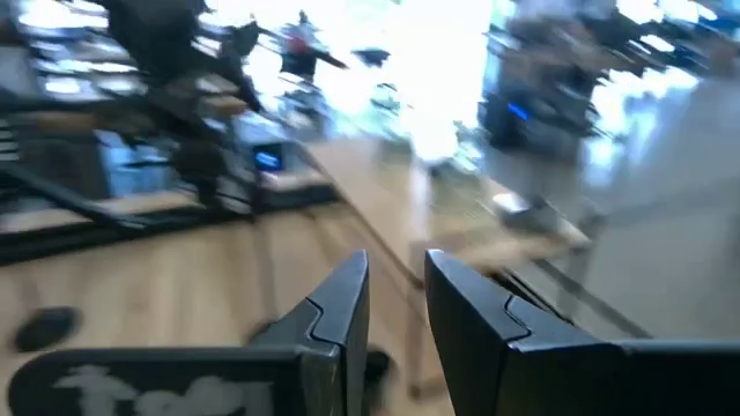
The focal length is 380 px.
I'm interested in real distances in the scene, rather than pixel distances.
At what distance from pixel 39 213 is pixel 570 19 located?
3.615m

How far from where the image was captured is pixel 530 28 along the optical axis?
321.9cm

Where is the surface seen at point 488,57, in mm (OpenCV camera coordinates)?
(1142, -1408, 3547)

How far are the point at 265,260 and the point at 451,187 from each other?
12.66 inches

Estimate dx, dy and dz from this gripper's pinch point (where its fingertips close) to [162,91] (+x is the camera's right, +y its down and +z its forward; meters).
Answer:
(-0.202, -0.125, 0.239)

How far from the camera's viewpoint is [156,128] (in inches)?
14.33

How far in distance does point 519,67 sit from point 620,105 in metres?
0.960

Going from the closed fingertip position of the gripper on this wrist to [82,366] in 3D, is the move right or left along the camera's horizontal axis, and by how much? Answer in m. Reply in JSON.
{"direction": "left", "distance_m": 0.036}

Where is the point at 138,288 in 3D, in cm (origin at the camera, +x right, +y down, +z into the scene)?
(-32.3, 11.6, 52.5)

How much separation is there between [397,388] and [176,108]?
35.2 cm

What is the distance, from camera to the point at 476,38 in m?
3.541

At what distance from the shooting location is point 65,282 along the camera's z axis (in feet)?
1.751

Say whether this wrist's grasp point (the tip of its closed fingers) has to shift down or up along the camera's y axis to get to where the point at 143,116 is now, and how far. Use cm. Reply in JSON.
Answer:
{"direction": "up", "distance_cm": 10.3}

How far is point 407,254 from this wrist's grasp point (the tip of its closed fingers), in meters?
0.243

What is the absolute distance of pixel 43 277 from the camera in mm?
544

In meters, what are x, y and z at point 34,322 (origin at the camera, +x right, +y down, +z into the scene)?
(-0.407, 0.143, 0.454)

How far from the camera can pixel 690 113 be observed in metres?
4.386

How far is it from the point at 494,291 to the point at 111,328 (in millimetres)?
529

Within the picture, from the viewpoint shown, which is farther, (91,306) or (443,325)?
(91,306)

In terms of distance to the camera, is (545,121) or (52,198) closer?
(52,198)

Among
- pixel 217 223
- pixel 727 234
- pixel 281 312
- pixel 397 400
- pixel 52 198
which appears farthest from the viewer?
pixel 727 234

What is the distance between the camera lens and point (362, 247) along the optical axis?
2.019 ft

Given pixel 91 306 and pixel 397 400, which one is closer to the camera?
pixel 397 400

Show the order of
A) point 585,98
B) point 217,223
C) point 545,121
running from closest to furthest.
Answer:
point 217,223
point 585,98
point 545,121

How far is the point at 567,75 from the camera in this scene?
123.60 inches

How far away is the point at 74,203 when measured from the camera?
0.569 metres

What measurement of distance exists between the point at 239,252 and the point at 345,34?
3.021 metres
